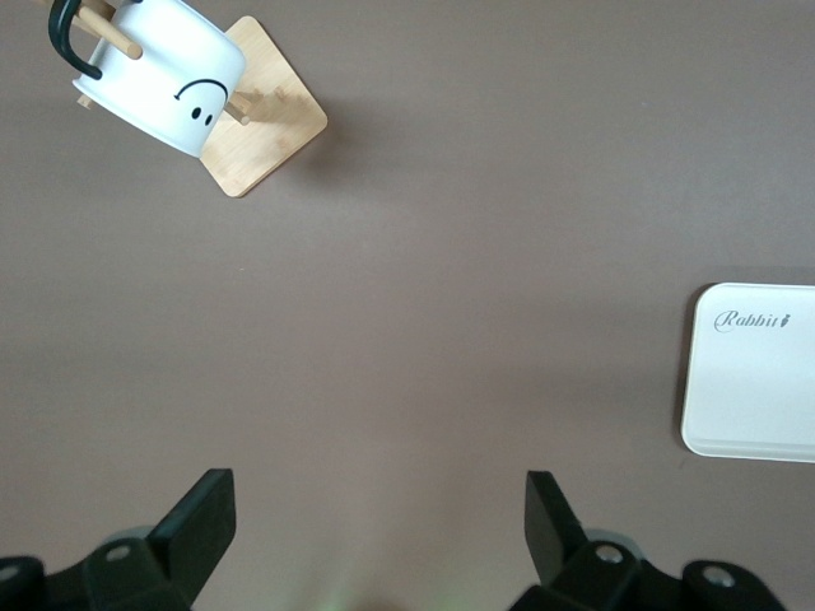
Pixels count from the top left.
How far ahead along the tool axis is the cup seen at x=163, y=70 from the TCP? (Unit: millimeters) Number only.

189

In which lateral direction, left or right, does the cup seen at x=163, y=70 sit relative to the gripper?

left

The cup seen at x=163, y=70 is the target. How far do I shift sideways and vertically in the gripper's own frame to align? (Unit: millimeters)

left 160 and up 211

